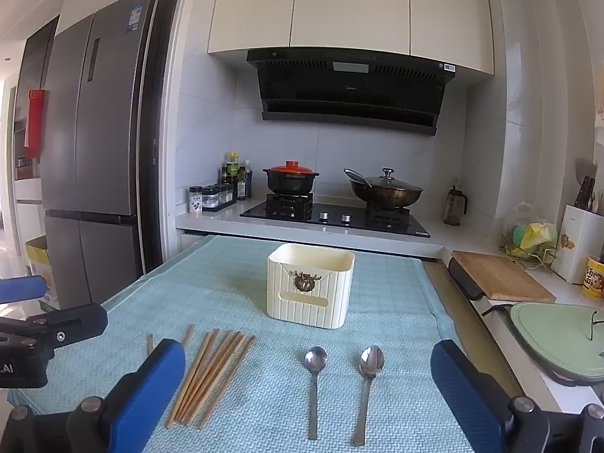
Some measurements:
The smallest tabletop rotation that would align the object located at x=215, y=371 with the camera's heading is 11 degrees.
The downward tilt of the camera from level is 14 degrees.
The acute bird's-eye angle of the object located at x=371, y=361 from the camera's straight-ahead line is 19 degrees.
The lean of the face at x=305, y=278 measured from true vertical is 2 degrees.
